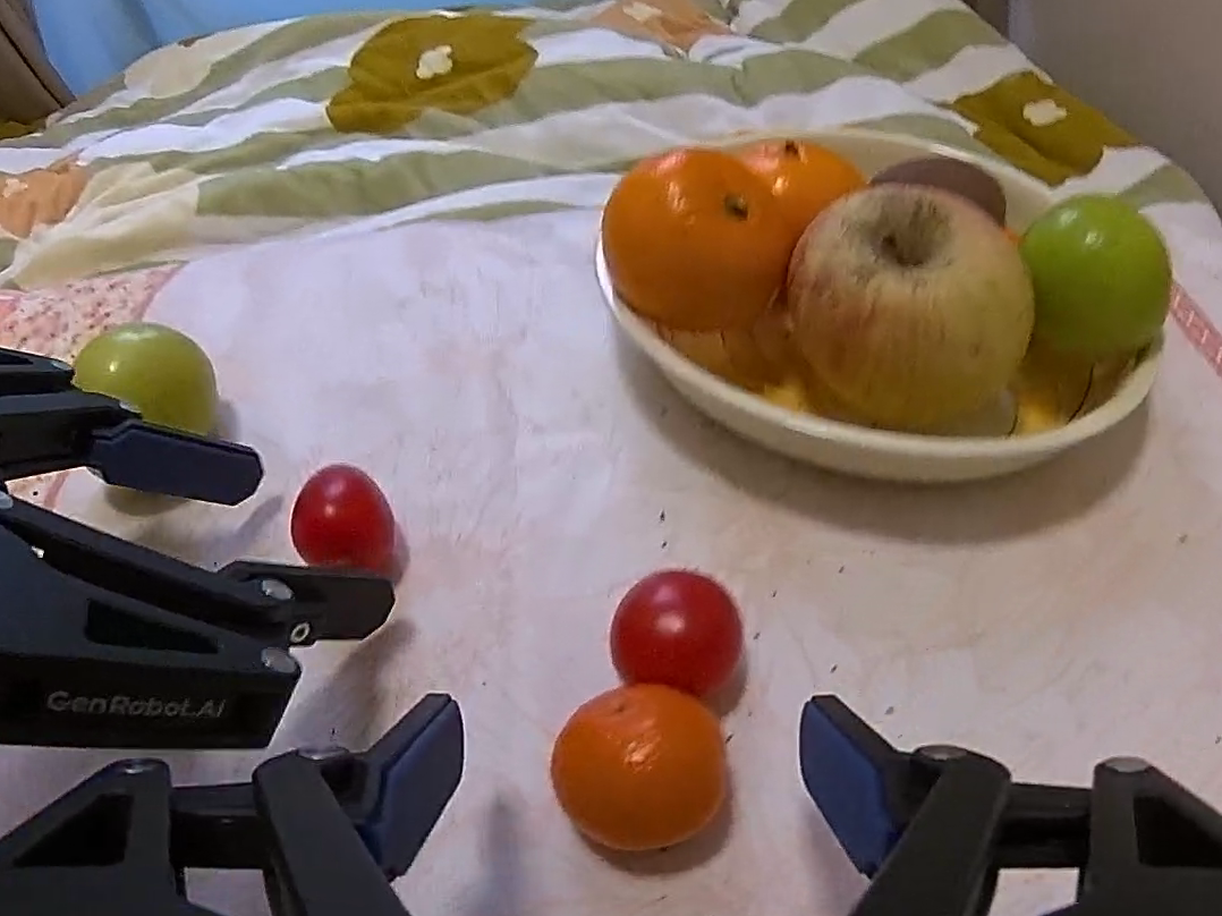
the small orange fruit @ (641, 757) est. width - 36 mm
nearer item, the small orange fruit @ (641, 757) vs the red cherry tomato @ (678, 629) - the small orange fruit
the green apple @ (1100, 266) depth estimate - 215 mm
